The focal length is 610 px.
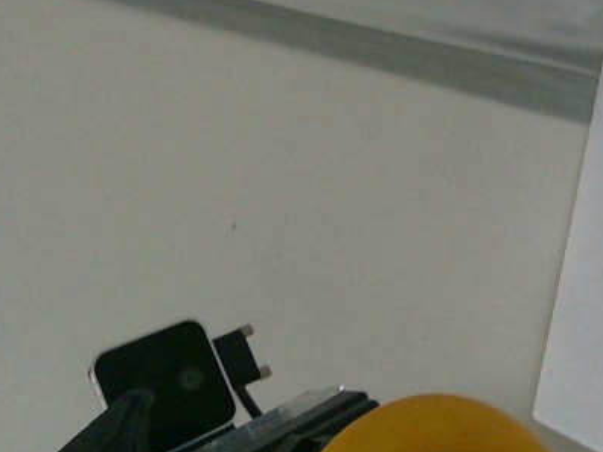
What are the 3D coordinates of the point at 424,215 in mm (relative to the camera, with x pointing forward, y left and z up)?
(788, -160, 13)

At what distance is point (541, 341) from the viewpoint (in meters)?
0.78

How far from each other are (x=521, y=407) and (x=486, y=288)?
0.16 meters

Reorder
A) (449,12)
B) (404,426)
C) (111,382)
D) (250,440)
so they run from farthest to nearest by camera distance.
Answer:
(449,12)
(111,382)
(250,440)
(404,426)

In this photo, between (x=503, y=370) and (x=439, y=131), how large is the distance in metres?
0.32

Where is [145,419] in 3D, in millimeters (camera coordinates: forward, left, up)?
(100, 26, -32)

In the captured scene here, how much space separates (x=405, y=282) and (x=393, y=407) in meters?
0.71

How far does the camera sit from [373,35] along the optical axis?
2.657ft

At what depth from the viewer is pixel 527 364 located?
30.48 inches

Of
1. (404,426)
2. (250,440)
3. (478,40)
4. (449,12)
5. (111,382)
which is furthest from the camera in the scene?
(478,40)

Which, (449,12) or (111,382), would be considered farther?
(449,12)

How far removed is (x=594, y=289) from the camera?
26.81 inches

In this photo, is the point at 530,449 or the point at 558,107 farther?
the point at 558,107

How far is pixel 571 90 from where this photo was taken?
810mm

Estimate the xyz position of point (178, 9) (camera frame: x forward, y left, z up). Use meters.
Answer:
(0.811, 0.160, 0.282)

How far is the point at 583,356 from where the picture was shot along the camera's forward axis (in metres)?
0.67

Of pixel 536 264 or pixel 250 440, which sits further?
pixel 536 264

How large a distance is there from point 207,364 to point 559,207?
27.12 inches

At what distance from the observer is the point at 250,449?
0.12 meters

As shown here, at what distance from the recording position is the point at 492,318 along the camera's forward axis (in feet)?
2.55

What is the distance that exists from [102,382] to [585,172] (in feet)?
2.41

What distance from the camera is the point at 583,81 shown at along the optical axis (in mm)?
811

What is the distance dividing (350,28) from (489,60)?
189 mm
